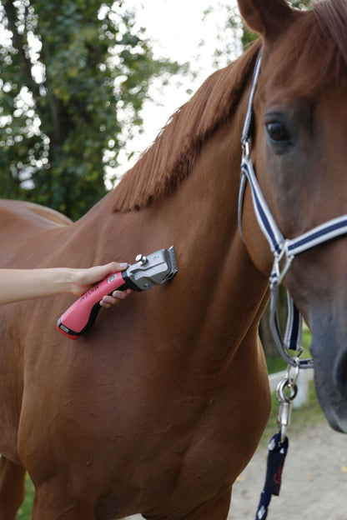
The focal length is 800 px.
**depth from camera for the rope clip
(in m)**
1.204 metres.

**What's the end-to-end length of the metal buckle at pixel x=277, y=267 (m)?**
0.061 metres, roughly.

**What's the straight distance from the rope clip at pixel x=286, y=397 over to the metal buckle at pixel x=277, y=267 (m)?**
Approximately 0.288 metres.

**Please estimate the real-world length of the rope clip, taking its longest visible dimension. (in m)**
0.129 metres end to end.

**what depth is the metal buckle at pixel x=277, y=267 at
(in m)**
1.000 metres, roughly.

